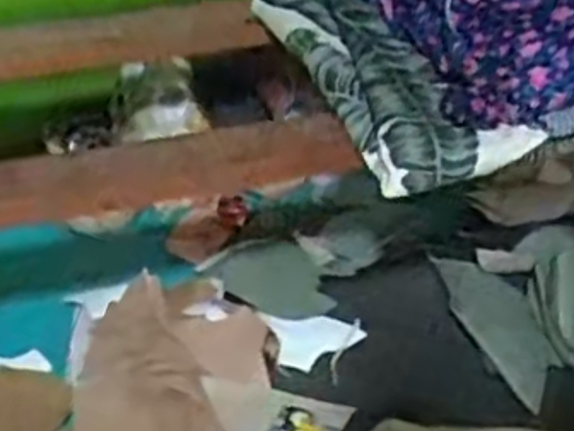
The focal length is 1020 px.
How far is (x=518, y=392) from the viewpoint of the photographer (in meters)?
0.812

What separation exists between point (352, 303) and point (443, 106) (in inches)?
10.43

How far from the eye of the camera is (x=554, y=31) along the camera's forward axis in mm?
597

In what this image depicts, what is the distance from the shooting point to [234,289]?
2.845 ft

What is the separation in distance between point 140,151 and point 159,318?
0.753 feet

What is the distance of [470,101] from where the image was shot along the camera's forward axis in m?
0.601

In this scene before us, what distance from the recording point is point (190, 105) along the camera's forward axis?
0.892 meters

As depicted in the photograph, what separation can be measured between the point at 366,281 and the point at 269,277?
0.085 metres

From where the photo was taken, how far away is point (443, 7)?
0.664 metres

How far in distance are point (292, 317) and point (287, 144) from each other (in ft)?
0.848

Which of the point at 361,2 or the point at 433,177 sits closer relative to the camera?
the point at 433,177

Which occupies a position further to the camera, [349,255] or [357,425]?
[349,255]

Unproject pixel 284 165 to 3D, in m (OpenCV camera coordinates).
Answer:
(-0.001, -0.031, 0.628)

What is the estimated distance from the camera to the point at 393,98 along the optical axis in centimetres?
64.6

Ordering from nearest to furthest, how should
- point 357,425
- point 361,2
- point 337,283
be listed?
point 361,2 < point 357,425 < point 337,283

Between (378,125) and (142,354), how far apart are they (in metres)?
0.267

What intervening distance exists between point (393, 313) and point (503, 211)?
0.163m

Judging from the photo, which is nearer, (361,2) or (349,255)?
(361,2)

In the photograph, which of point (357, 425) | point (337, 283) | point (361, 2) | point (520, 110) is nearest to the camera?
point (520, 110)

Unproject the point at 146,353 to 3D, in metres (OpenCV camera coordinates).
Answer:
(-0.104, 0.102, 0.772)

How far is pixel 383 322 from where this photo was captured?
0.851 meters

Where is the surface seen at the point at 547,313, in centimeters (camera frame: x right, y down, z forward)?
(21.7, 8.2, 83.4)

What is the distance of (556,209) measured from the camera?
0.934 m
